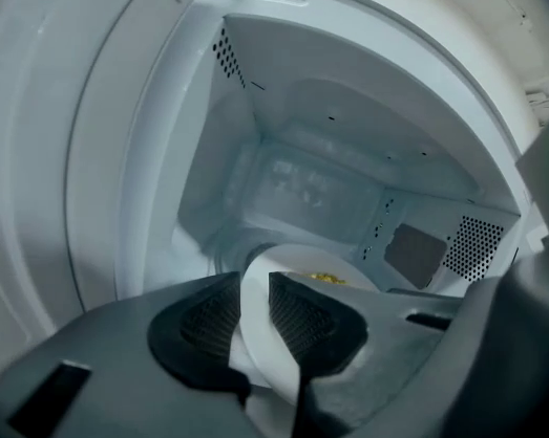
[INFO] farther of the white plate and the spot at pixel (370, 236): spot at pixel (370, 236)
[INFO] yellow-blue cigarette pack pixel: not visible
